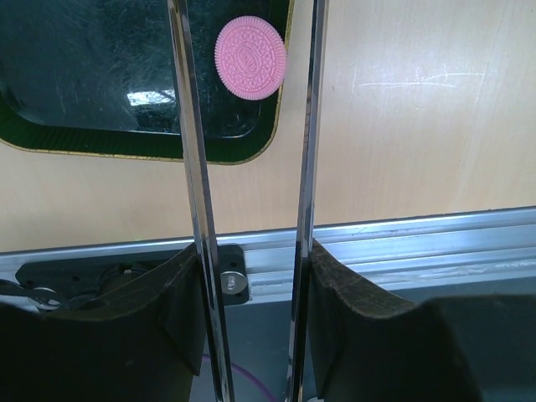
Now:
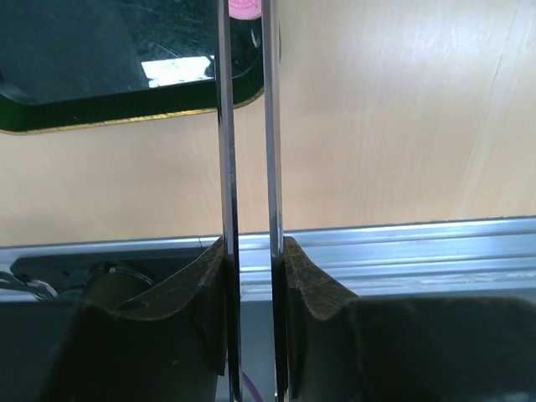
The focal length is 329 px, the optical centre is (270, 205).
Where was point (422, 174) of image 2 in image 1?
[423, 170]
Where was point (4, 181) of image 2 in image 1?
[27, 180]
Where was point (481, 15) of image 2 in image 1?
[472, 32]
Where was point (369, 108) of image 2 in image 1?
[380, 109]
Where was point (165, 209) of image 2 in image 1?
[185, 208]
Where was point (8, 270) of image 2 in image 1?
[13, 278]
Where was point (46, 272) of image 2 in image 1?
[54, 278]
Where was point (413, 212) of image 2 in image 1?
[414, 206]
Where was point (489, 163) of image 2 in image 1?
[479, 160]
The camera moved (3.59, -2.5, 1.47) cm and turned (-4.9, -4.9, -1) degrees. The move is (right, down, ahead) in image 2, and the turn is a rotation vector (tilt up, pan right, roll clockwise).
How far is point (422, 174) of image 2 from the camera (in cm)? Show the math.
Same point in image 1: (423, 170)
Lens distortion: small
Corrected for the turn = (423, 170) rotated by (4.9, 4.9, 1) degrees = (462, 142)
Shift in x = 462 - 422 = 40 px
Pixels from centre = 462 - 270 = 192 px
Depth = (focal length * move right - pixels from centre * move ahead) / shift = (329 * 3.59 - 192 * 1.47) / 40 = (1181.11 - 282.24) / 40 = 898.87 / 40 = 22.5 cm
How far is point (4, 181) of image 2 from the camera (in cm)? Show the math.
Same point in image 1: (27, 180)
Lens distortion: small
Corrected for the turn = (27, 180) rotated by (4.9, 4.9, 1) degrees = (66, 150)
Shift in x = 66 - 4 = 62 px
Pixels from centre = 66 - 270 = -204 px
Depth = (focal length * move right - pixels from centre * move ahead) / shift = (329 * 3.59 - (-204) * 1.47) / 62 = (1181.11 - (-299.88)) / 62 = 1480.99 / 62 = 23.9 cm
